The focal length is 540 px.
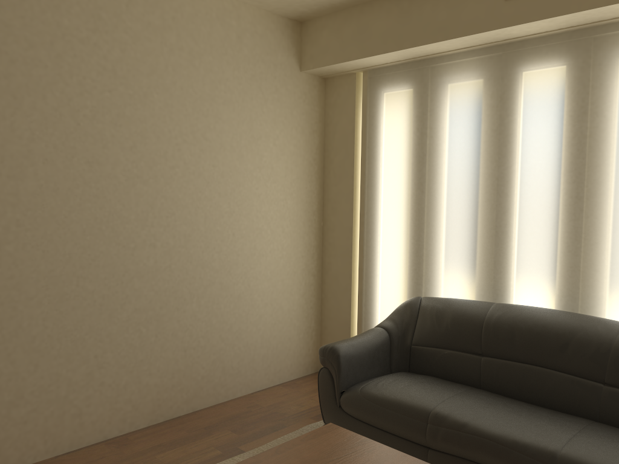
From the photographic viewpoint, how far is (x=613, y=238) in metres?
3.11

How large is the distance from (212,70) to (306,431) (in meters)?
2.58

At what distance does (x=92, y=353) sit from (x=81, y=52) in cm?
182

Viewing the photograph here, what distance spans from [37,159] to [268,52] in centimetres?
195

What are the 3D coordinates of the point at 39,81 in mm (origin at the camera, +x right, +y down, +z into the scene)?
(-1516, -847, 3012)

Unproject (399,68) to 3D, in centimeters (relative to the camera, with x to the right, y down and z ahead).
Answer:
(69, -125, 409)

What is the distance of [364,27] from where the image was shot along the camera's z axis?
156 inches

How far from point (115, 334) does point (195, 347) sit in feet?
2.07

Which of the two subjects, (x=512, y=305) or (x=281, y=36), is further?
(x=281, y=36)

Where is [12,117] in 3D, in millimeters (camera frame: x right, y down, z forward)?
(-1620, -625, 2923)

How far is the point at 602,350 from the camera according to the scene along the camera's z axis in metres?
2.80

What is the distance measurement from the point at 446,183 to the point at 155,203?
6.69 feet

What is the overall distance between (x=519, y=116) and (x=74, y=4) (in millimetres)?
2812

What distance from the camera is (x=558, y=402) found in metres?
2.92

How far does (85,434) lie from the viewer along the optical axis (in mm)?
3319

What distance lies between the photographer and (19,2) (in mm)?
2917

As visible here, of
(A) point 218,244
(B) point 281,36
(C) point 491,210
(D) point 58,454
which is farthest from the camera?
(B) point 281,36

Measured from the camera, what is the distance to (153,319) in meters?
3.61

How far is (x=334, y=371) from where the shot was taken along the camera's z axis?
3.28m

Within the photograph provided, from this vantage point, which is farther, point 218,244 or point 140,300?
point 218,244

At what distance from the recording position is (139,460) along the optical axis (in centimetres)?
316

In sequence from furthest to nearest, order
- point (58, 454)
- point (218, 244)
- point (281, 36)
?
1. point (281, 36)
2. point (218, 244)
3. point (58, 454)
